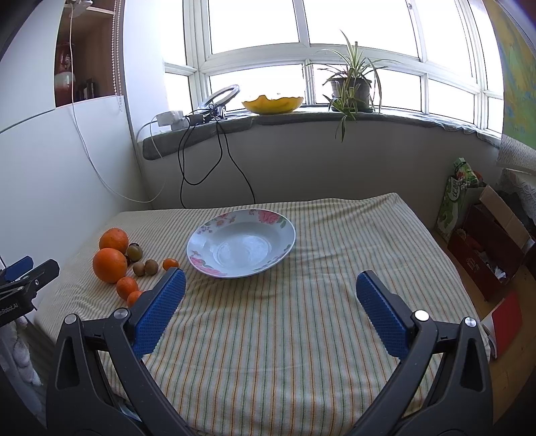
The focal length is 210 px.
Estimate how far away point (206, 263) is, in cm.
30.0
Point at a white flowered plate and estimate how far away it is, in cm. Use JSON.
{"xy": [243, 242], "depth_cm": 35.7}
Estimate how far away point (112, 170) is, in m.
0.527
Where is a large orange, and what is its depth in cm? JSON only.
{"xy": [109, 261], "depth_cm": 26.9}
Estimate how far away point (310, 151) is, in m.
0.595
